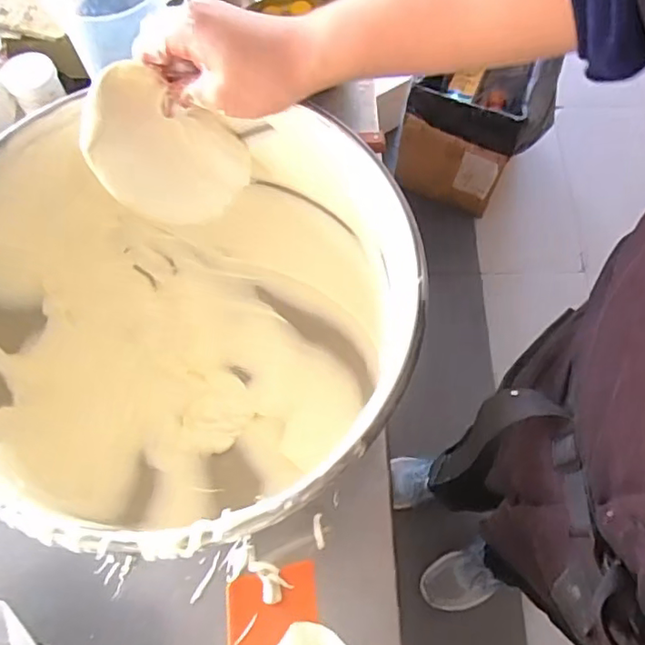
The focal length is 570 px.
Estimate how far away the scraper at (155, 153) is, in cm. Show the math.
Edge pixels: (87, 93), (234, 201)
True size ≈ 15.1 cm
Size in pixels = √((234 − 87)² + (201 − 93)²) = 182 px
Distance from the camera = focal length × true size / size in pixels = 570 × 15.1 / 182 = 47.3 cm
